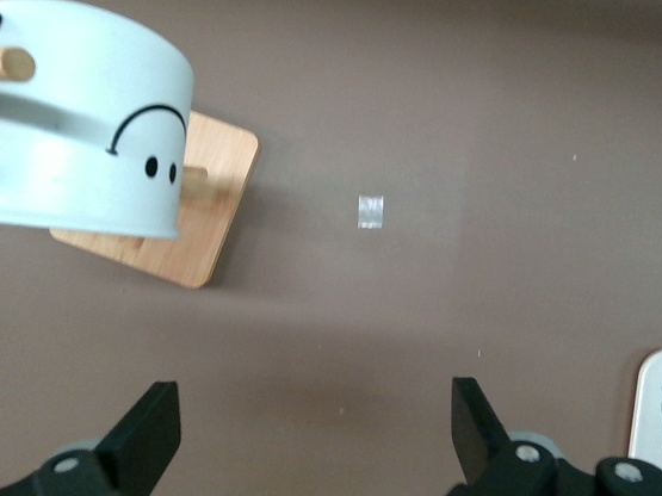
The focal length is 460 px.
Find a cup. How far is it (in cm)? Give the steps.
Position in the image: (73, 121)
Endpoints: (63, 228), (86, 5)
Size in the image = √((86 - 63)² + (228 - 5)²) = 224 px
Physical size ≈ 8.6 cm
Distance from the camera = focal length · physical size / size in the image = 460 · 8.6 / 224 = 17.7 cm
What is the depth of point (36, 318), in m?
0.437
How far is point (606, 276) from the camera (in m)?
0.460
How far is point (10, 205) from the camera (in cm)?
16.3
